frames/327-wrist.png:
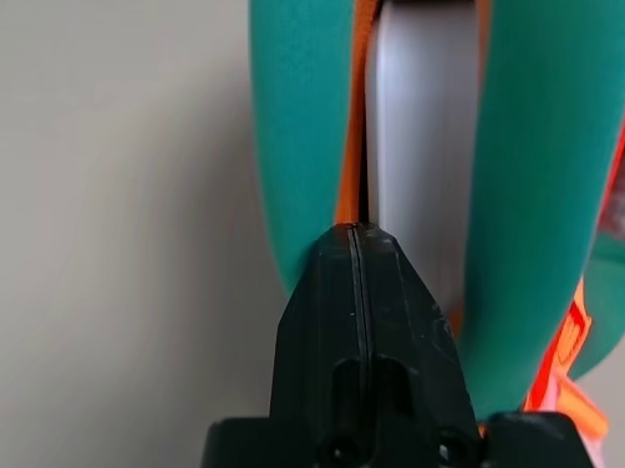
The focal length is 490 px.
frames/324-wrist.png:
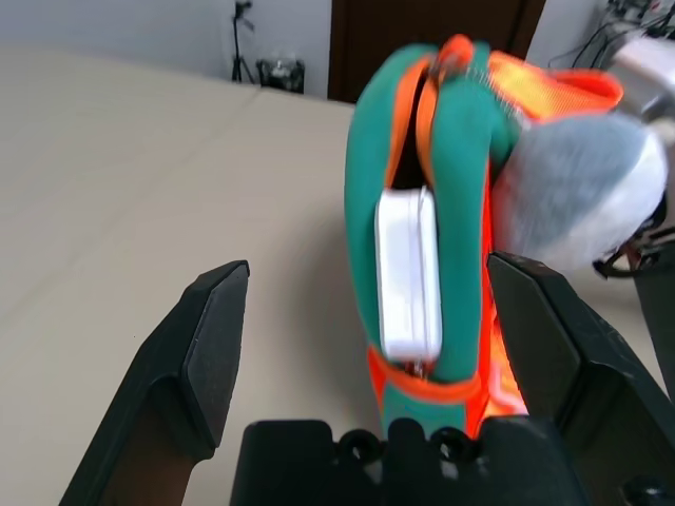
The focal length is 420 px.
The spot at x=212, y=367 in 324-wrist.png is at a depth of 90 millimeters.
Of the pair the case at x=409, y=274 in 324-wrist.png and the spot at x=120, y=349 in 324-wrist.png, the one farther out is the spot at x=120, y=349 in 324-wrist.png.
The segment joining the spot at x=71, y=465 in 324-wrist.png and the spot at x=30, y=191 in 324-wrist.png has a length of 338 millimeters.
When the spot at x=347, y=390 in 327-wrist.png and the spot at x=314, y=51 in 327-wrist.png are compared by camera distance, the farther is the spot at x=314, y=51 in 327-wrist.png.
